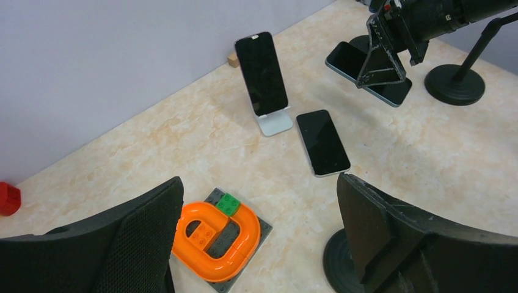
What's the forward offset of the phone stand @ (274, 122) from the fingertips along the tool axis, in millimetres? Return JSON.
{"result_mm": 318}
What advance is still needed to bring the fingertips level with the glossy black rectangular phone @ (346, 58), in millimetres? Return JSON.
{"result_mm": 331}
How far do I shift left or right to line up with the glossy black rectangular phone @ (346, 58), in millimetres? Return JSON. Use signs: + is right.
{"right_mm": 143}
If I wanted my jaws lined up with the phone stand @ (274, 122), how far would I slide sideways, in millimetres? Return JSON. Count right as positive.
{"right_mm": 23}
